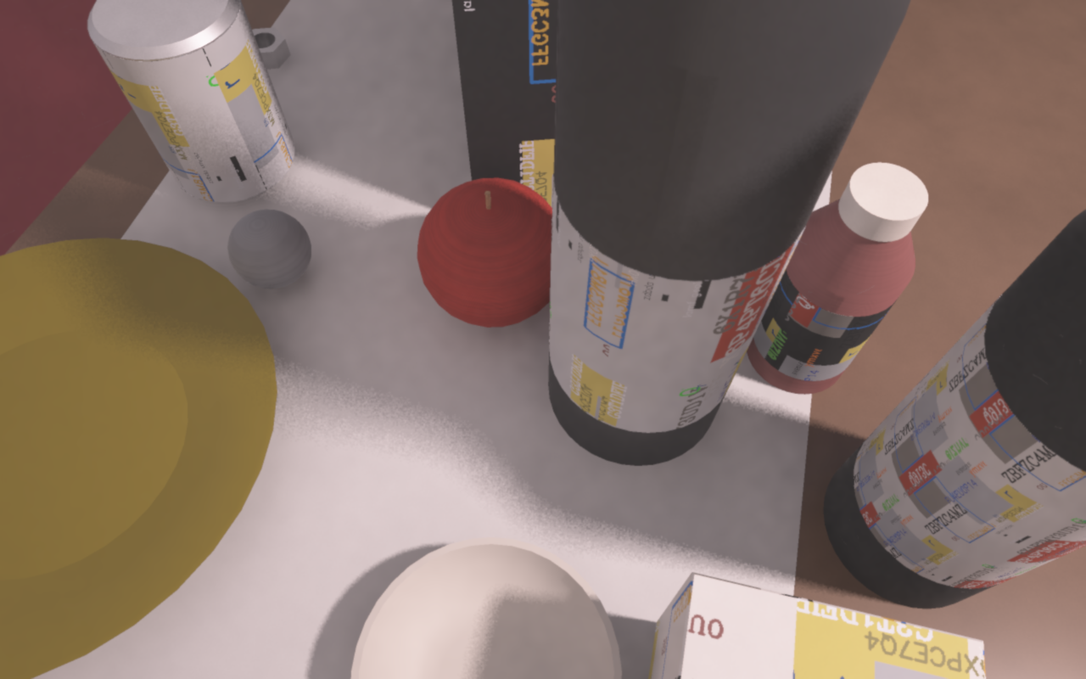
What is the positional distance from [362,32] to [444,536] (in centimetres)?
37.1

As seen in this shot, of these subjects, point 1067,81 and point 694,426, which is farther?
point 1067,81

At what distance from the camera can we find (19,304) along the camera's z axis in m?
0.399

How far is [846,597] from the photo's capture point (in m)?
0.335

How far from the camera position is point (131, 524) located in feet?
1.132

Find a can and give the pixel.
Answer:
(198, 92)

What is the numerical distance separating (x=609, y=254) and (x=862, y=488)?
161 millimetres

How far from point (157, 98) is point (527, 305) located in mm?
215

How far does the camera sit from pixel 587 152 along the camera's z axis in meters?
0.210

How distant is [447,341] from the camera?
40.1cm

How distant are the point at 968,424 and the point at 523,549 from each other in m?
0.176

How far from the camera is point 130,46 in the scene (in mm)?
357

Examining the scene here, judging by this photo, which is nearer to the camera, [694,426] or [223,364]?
[694,426]

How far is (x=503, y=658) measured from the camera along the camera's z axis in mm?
316

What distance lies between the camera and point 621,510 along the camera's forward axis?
35.4cm

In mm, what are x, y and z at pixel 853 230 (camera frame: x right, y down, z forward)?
(124, -44, 299)

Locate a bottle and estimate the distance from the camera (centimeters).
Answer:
[840, 280], 31.1 centimeters

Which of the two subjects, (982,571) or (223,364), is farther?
(223,364)

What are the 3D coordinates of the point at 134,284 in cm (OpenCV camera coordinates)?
(-22.0, -3.0, 40.3)
